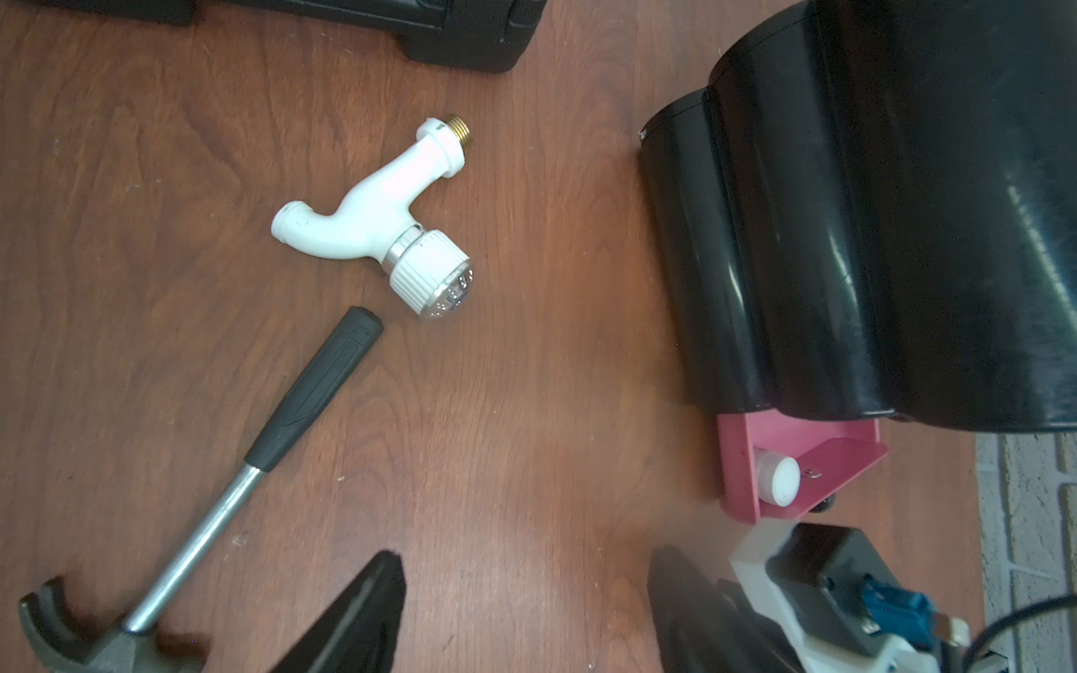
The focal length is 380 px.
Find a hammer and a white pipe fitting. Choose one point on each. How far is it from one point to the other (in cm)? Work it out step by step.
Hammer: pixel (125, 650), depth: about 13.8 cm
White pipe fitting: pixel (372, 227), depth: about 17.8 cm
Difference across the image: about 17.4 cm
Depth difference = 17.8 - 13.8 = 4.0 cm
Total distance = sqrt(difference across the image^2 + depth difference^2) = sqrt(17.4^2 + 4.0^2) = 17.9 cm
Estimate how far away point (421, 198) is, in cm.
21.2
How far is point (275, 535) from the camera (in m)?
0.172
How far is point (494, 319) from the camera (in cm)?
22.6
